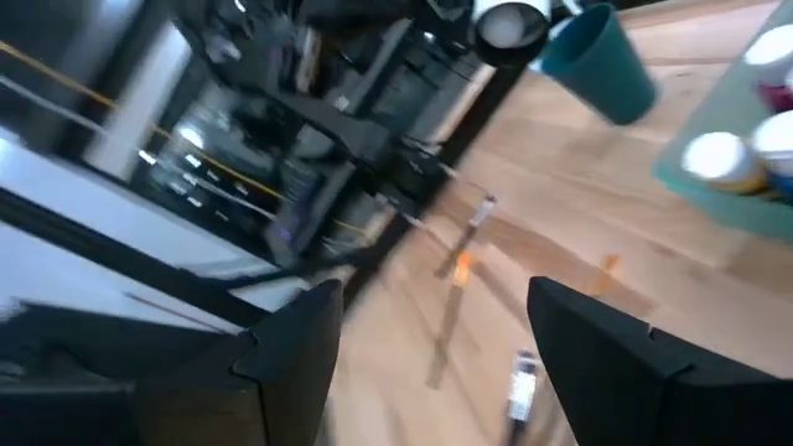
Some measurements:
Measure the gap from the fingertips to the green tray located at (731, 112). -> 11.9 inches
